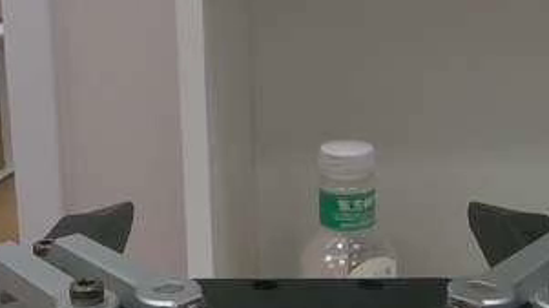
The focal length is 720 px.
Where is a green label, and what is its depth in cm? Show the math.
Location: (341, 210)
Edge pixels: (320, 210), (374, 210)
Span in pixels = 374 - 320 = 54 px
True span ≈ 3.8 cm
Depth = focal length × true span / span in pixels = 720 × 3.8 / 54 = 50.7 cm
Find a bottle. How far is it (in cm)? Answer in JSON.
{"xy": [345, 250], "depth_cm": 50.4}
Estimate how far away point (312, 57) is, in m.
0.712
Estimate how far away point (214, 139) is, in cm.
51.1
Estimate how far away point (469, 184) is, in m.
0.714
